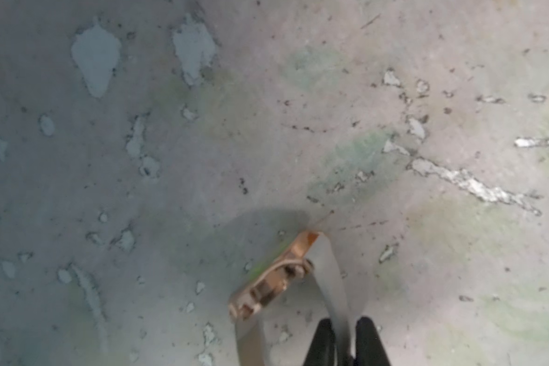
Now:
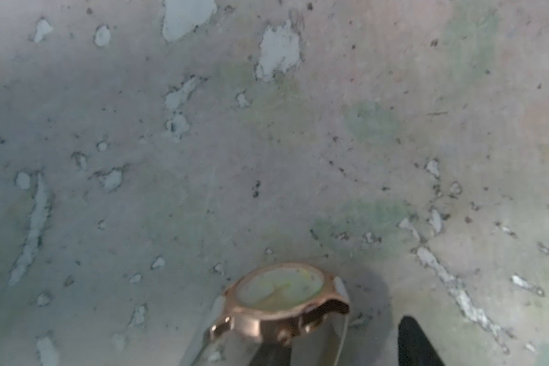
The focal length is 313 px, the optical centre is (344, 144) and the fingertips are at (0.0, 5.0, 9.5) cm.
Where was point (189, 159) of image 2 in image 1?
[175, 190]
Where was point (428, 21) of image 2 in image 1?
out of view
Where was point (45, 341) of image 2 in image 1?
out of view
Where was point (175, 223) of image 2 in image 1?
[194, 249]
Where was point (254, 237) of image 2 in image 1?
[263, 227]
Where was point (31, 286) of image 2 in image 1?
[119, 350]
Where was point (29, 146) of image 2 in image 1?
[52, 247]
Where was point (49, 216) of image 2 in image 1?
[99, 293]
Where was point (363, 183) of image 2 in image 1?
[333, 130]
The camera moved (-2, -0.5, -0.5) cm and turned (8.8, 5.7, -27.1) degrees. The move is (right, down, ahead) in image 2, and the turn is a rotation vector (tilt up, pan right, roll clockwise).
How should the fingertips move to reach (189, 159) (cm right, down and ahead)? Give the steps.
In image 1: (175, 190)
Lens distortion: small
Corrected for the turn = (175, 190) rotated by (-8.8, -5.7, 27.1) degrees = (116, 146)
Disparity in x = 116 - 189 = -73 px
Pixels from centre = 116 - 344 = -228 px
Depth = (focal length * move right - pixels from centre * move ahead) / disparity = (313 * (-2) - (-228) * (-0.5)) / (-73) = (-626 - 114) / (-73) = -740 / (-73) = 10.1 cm
Right of the camera = (x - centre x) * depth / focal length = (189 - 344) * 10.1 / 313 = -5.0 cm
Down from the camera = (y - centre y) * depth / focal length = (159 - 144) * 10.1 / 313 = 0.5 cm
Offset = (right, down, depth) - fingertips = (-5.0, 0.5, 10.1) - (0.0, 5.0, 9.5) = (-5.0, -4.5, 0.6) cm
Between the fingers? no
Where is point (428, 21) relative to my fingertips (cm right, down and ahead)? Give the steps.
In image 1: out of view, so can't triangulate
Depth by eye ~ 10.0 cm
Right of the camera ~ 2.7 cm
Down from the camera ~ -3.7 cm
Offset = (right, down, depth) - fingertips = (2.7, -3.7, 10.0) - (0.0, 5.0, 9.5) = (2.7, -8.7, 0.5) cm
Between the fingers? no
